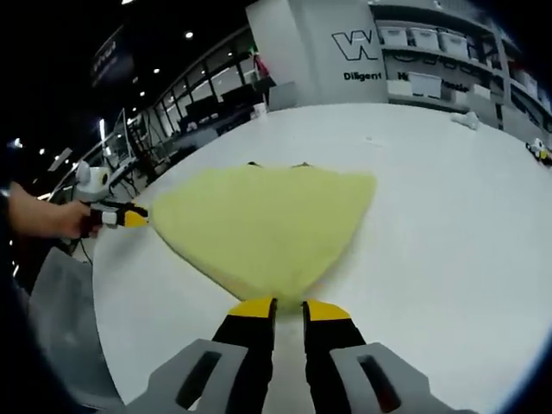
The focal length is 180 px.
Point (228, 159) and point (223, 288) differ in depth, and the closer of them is point (223, 288).
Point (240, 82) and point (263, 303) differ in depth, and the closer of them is point (263, 303).
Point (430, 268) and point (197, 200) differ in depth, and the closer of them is point (430, 268).
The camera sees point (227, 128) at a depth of 2085 mm.
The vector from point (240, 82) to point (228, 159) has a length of 3888 mm.
